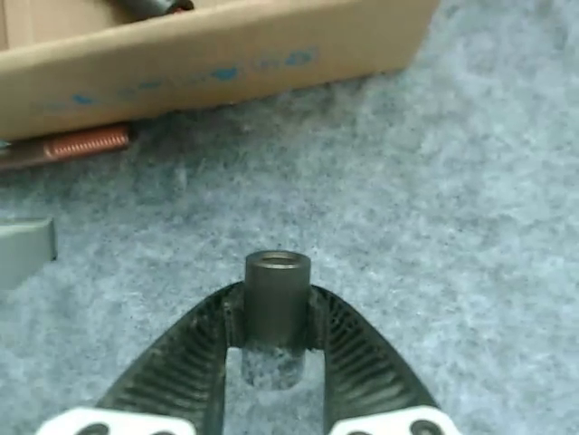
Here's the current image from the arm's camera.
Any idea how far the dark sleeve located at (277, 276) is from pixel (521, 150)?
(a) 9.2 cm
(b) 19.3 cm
a
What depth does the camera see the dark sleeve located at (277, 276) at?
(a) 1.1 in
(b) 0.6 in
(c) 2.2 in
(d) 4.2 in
d
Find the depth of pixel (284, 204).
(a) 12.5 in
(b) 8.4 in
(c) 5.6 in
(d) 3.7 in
c
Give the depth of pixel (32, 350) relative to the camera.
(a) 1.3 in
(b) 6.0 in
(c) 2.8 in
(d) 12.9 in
b
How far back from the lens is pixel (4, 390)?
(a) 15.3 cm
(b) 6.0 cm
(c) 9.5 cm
a
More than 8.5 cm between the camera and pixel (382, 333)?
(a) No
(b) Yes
b
